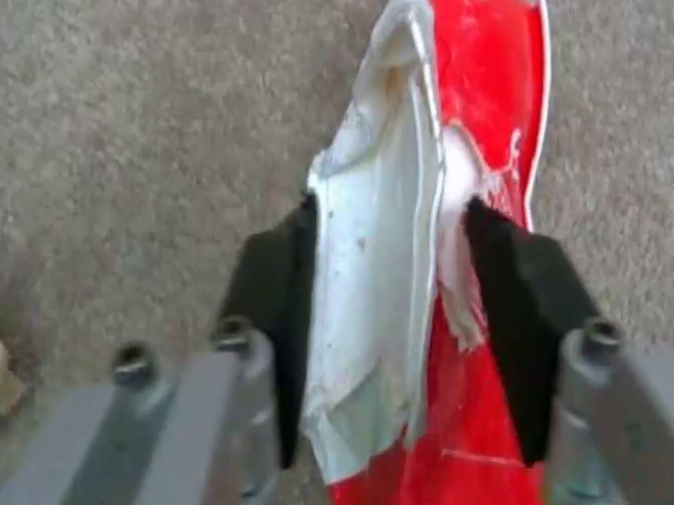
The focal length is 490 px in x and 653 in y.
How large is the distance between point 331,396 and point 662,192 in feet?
0.533

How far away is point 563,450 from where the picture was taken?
3.38 inches

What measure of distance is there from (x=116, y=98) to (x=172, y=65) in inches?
0.85

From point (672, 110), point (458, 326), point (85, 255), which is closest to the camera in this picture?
point (458, 326)

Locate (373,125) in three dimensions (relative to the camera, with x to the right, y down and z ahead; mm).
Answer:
(10, -26, 134)

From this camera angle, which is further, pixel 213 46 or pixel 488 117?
pixel 213 46

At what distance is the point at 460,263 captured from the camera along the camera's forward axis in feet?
0.412

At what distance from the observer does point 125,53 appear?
183 mm

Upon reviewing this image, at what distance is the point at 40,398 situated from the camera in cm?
15.7

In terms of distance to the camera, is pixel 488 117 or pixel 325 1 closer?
pixel 488 117

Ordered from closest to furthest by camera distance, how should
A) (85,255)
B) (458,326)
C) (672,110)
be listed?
(458,326) < (85,255) < (672,110)

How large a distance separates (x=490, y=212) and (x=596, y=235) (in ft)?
0.317

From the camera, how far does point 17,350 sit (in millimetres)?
159

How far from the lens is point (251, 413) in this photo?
0.081 m

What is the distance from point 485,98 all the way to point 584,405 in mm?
80

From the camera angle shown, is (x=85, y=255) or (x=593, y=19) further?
(x=593, y=19)

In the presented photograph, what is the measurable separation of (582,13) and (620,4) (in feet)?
0.068

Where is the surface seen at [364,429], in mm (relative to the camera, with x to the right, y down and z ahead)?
(7, 34, 126)

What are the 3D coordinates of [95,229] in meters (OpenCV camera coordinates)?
(-0.081, -0.006, 0.169)

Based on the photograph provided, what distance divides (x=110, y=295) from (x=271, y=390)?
102mm

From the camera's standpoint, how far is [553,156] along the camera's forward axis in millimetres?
196

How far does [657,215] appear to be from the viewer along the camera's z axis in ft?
0.644

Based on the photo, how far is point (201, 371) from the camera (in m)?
0.075
